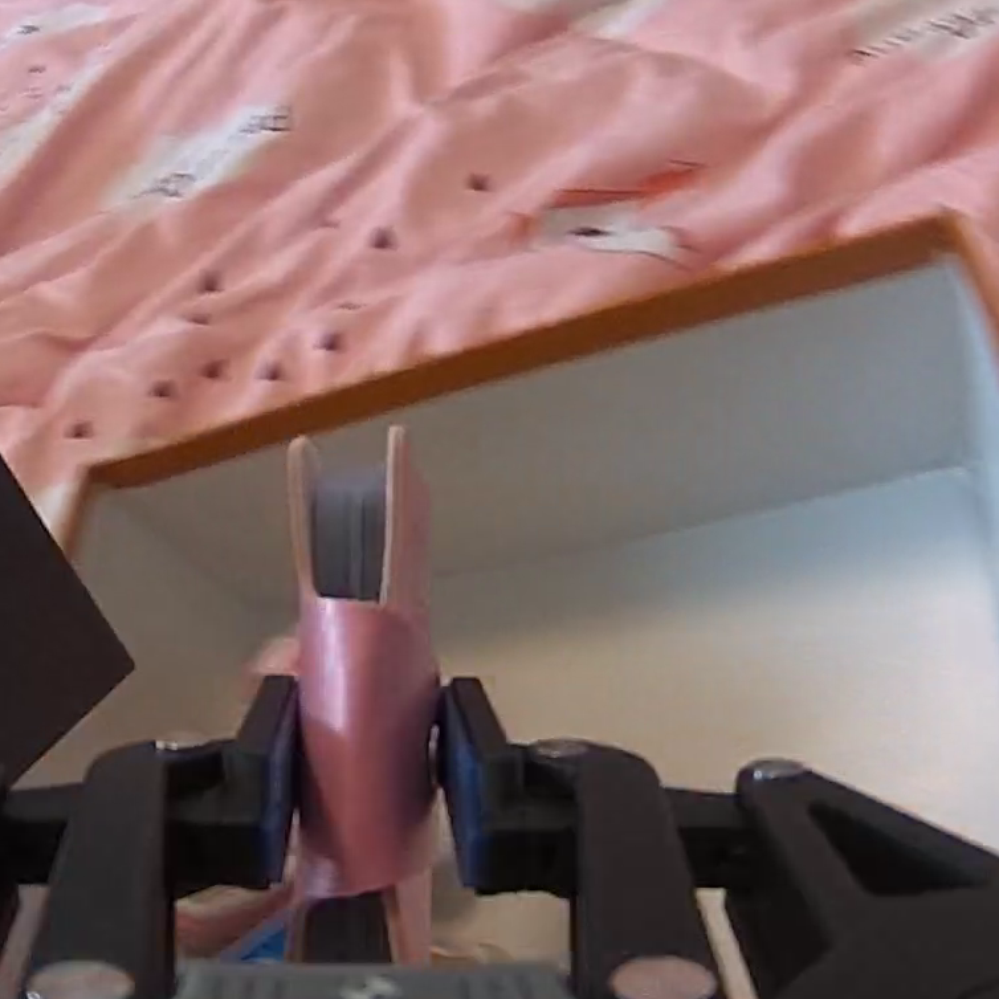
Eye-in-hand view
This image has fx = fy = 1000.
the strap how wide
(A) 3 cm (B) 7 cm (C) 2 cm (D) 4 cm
(C)
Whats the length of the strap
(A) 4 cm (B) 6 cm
(B)
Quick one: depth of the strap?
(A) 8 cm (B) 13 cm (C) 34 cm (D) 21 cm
(B)
